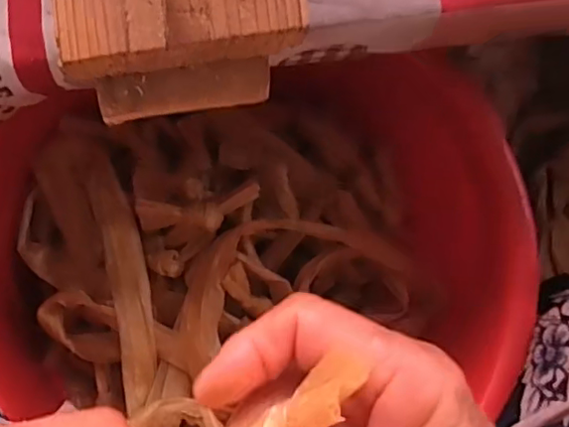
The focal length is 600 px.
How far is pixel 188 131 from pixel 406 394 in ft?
0.850

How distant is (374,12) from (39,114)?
21.9cm

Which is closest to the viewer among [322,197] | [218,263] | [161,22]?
[161,22]

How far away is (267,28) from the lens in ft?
0.682

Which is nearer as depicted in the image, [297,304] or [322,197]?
[297,304]

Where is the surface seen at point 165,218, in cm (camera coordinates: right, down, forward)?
(-7.3, 0.3, 36.0)

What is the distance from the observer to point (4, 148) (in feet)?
1.063

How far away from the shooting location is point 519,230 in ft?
1.179

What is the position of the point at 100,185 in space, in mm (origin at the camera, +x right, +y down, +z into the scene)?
(-117, -18, 369)

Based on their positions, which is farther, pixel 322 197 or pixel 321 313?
pixel 322 197

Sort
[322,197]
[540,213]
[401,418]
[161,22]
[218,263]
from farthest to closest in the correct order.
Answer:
[540,213]
[322,197]
[218,263]
[161,22]
[401,418]

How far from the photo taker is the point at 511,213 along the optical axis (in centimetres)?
36.3

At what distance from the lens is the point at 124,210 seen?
1.201ft

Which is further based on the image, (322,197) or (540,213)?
(540,213)

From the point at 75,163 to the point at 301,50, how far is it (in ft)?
0.579

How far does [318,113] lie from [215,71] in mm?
238

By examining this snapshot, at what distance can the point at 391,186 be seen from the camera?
428 millimetres

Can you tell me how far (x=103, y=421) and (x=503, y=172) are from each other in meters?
0.279

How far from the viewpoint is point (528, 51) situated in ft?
2.048

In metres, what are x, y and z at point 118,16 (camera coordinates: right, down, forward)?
(-0.057, -0.068, 0.198)

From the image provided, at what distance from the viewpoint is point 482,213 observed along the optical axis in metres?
0.378

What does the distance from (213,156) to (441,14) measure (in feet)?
0.583

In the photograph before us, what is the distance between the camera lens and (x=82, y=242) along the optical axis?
368 millimetres
